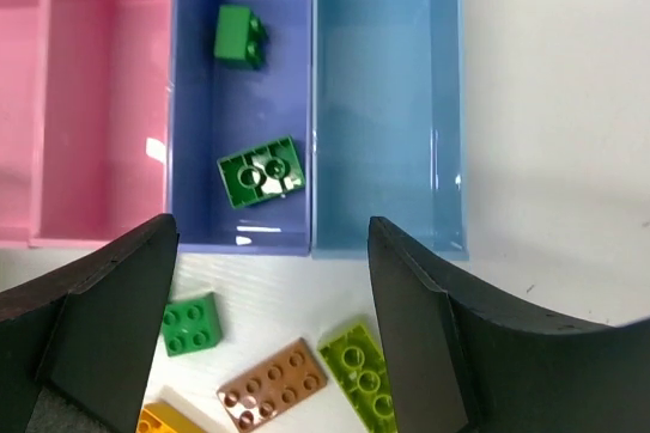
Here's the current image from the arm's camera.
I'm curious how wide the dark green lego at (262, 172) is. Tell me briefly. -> I'd put it at 3.1 centimeters.
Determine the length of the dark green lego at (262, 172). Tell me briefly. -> About 4.7 centimeters.
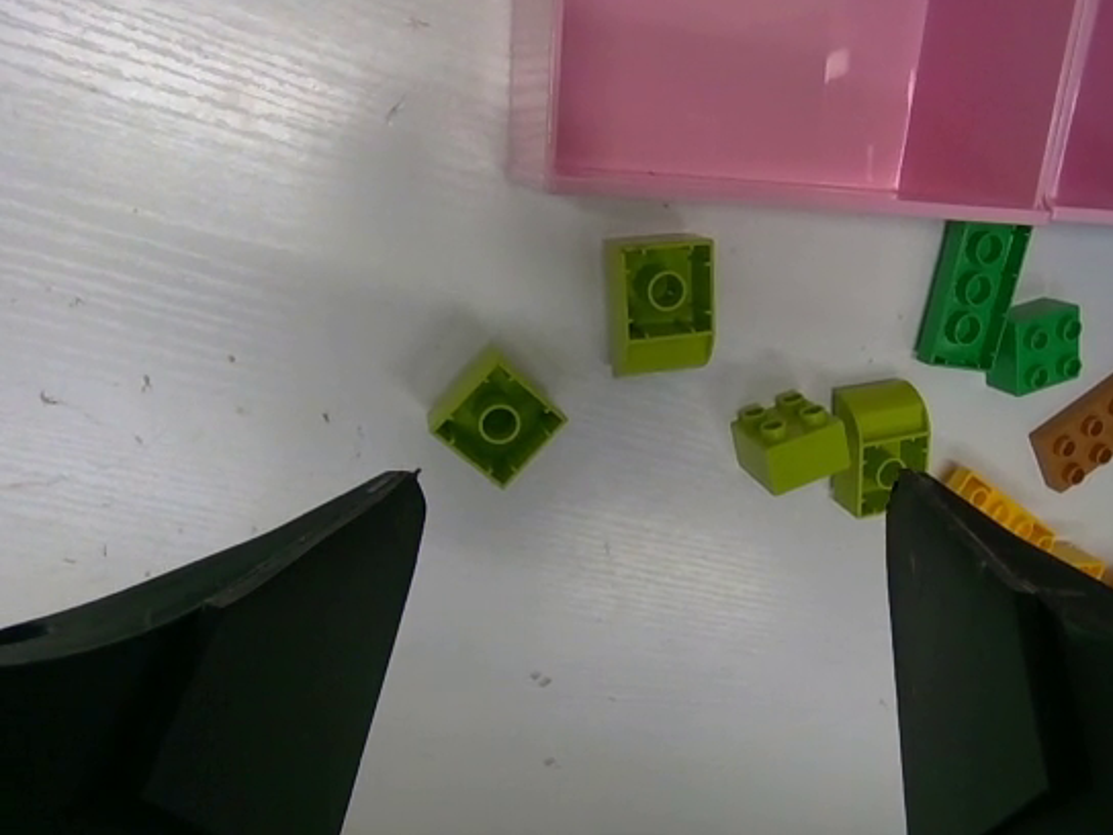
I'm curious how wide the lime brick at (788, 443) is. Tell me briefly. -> I'd put it at 4.2 centimeters.
